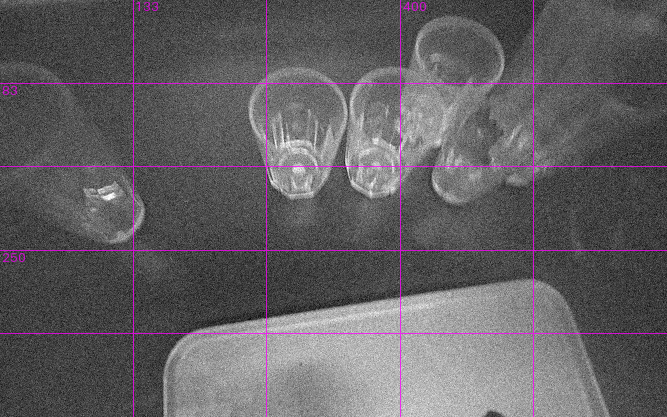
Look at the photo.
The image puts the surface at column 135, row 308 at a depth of 11 inches.
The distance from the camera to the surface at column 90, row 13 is 16 inches.
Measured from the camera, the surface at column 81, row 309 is 11 inches away.
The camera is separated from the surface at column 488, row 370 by 12 inches.
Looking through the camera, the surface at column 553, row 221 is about 14 inches away.
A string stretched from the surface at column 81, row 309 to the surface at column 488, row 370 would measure 15 inches.
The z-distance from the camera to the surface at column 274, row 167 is 12 inches.
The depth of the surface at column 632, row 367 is 12 inches.
